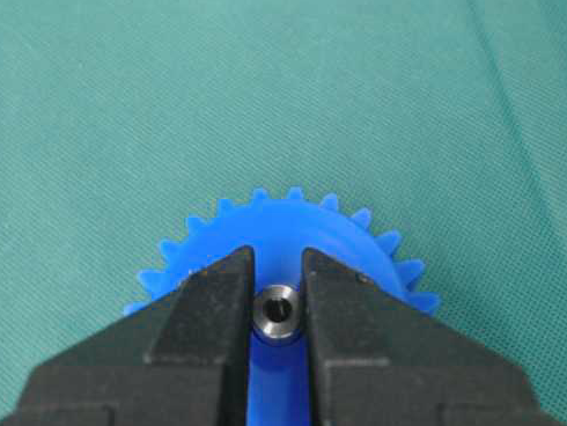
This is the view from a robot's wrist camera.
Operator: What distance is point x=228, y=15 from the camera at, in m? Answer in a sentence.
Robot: The distance from the camera to point x=228, y=15 is 0.257 meters.
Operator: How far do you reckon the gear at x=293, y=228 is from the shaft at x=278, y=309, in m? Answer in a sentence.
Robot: The real-world distance between the gear at x=293, y=228 and the shaft at x=278, y=309 is approximately 0.027 meters.
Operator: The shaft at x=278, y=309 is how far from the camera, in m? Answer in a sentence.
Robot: The estimated depth of the shaft at x=278, y=309 from the camera is 0.153 meters.
